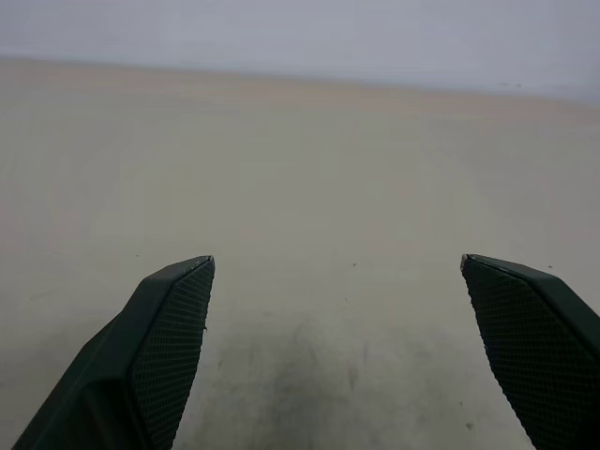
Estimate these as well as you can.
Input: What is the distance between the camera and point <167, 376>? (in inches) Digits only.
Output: 2.8
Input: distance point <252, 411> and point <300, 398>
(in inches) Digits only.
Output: 0.7
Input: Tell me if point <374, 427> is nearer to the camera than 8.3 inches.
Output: yep
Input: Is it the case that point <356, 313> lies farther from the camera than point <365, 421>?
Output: yep
